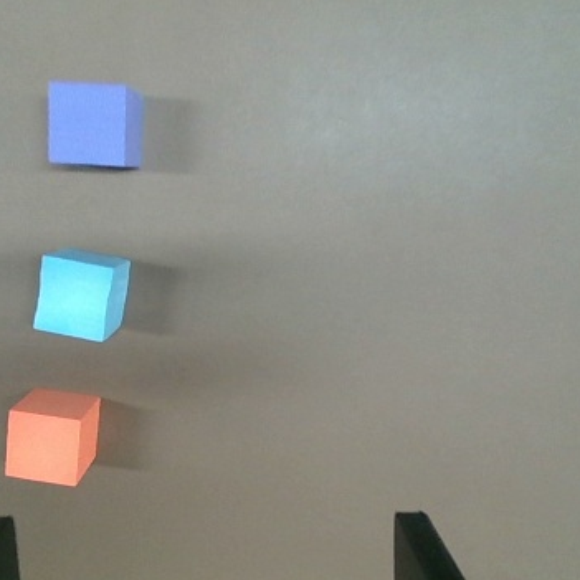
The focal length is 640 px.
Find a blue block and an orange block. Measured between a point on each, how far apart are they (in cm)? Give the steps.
Blue block: at (81, 304), depth ~ 50.5 cm
Orange block: at (52, 438), depth ~ 53.4 cm
Difference in the image plane ~ 11.7 cm
Depth difference = 53.4 - 50.5 = 2.9 cm
Total distance = sqrt(difference in the image plane**2 + depth difference**2) = sqrt(11.7**2 + 2.9**2) = 12.1 cm
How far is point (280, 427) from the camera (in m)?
0.585
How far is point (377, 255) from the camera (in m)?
0.551
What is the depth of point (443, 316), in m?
0.557
